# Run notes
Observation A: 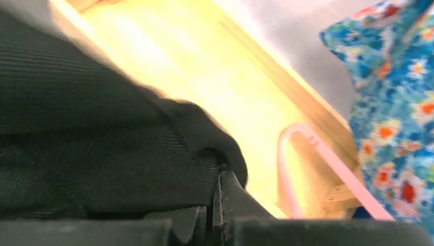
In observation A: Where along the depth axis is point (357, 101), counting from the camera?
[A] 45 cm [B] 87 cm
[A]
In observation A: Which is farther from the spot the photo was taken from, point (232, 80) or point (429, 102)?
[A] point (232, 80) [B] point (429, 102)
[A]
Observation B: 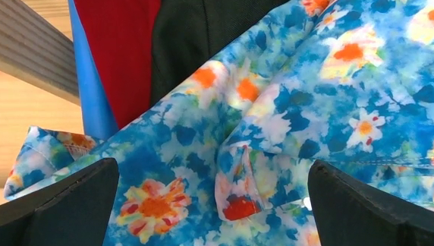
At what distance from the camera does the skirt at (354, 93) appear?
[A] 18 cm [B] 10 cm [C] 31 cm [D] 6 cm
[A]
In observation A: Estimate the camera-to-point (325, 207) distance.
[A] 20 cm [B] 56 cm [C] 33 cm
[B]
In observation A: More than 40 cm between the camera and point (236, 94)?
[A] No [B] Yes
[B]
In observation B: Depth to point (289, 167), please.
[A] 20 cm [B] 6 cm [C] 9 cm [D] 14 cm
[A]
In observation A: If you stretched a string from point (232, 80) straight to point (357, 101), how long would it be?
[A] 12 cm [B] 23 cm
[B]
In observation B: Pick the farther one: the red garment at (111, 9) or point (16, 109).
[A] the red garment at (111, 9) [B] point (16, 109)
[B]
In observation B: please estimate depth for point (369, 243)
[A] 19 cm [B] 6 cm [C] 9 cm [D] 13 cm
[C]
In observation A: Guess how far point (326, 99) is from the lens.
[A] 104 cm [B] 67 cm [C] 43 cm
[B]
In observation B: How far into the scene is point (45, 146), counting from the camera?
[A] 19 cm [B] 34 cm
[A]
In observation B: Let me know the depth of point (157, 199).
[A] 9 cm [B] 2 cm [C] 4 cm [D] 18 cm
[D]
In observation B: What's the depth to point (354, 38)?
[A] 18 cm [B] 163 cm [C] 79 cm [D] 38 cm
[A]
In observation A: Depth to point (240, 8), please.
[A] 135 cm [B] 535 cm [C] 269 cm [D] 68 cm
[D]
